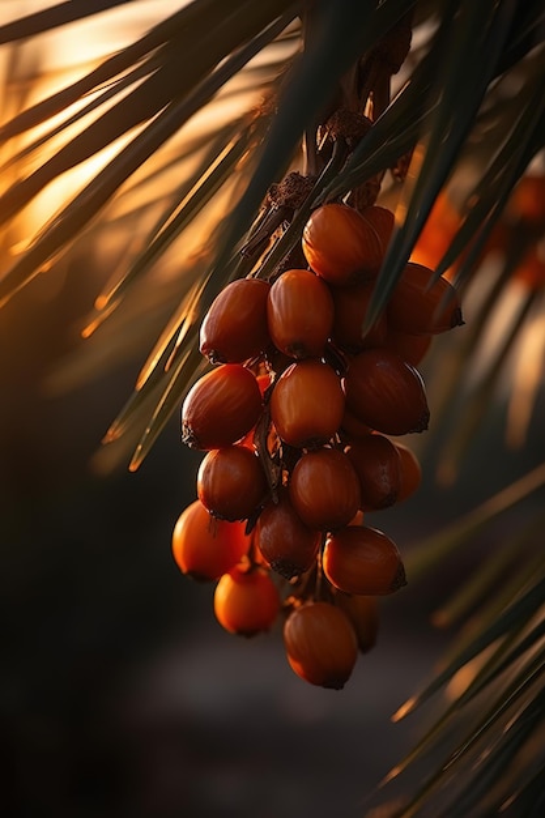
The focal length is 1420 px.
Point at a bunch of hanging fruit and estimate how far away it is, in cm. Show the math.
Pixel: (310, 442)
Edges: (290, 665), (345, 207)
Size in pixels = √((345 - 290)² + (665 - 207)²) = 461 px
True size ≈ 19.0 cm
Depth = focal length · true size / size in pixels = 1420 · 19.0 / 461 = 58.5 cm
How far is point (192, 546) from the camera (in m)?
0.634
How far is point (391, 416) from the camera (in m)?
0.570
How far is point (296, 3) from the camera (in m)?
0.586
